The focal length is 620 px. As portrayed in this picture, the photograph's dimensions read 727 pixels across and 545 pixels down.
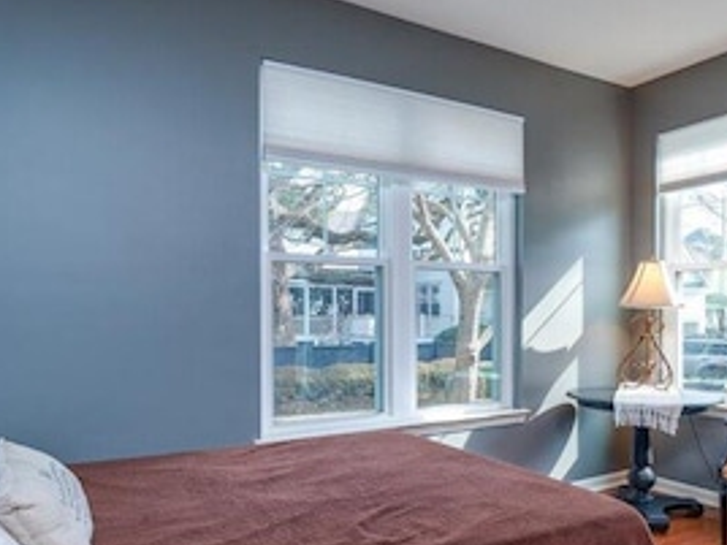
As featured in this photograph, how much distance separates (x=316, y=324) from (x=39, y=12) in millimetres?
1728

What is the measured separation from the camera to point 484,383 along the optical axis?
369 cm

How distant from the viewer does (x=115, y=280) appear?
8.91 feet

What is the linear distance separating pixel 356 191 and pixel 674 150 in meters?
2.20

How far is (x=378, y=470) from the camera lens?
2.26 meters

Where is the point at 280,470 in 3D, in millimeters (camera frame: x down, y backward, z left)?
(748, -2317, 291)

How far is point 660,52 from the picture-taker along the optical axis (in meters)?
3.73

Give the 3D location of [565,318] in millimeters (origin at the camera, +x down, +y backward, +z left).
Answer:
(309, -3892, -1325)

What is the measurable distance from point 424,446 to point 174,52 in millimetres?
2025

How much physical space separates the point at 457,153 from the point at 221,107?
1.31 metres

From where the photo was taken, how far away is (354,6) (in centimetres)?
332

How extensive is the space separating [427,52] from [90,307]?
2.18 metres

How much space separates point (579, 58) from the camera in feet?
12.6

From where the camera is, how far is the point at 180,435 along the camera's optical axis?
2790mm

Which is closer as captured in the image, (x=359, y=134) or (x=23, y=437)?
(x=23, y=437)

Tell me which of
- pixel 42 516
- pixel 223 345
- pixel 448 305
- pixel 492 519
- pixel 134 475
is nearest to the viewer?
pixel 42 516

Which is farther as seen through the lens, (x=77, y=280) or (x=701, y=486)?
(x=701, y=486)

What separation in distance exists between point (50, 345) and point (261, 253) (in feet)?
3.12

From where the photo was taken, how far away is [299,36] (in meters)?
3.16

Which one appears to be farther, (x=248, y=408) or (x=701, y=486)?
(x=701, y=486)

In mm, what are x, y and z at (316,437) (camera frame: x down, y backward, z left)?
(763, -2818, 195)

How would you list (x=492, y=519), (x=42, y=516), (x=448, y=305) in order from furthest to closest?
(x=448, y=305) → (x=492, y=519) → (x=42, y=516)

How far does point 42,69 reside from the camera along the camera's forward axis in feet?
8.70
